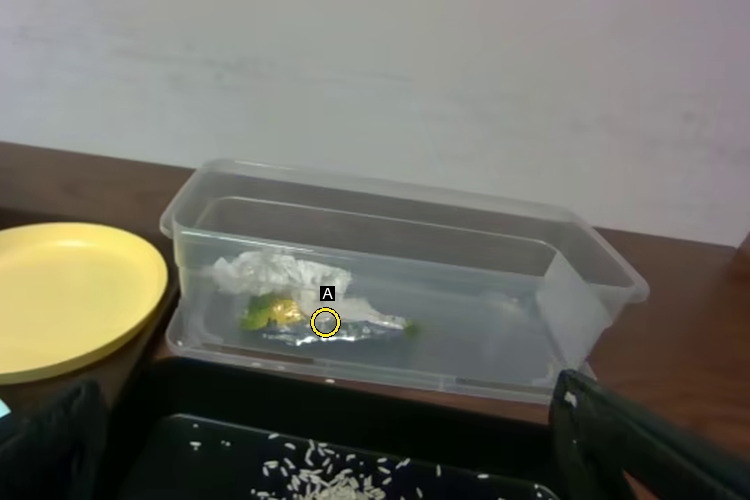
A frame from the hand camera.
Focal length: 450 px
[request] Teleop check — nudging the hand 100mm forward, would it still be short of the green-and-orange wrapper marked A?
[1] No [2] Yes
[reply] [2]
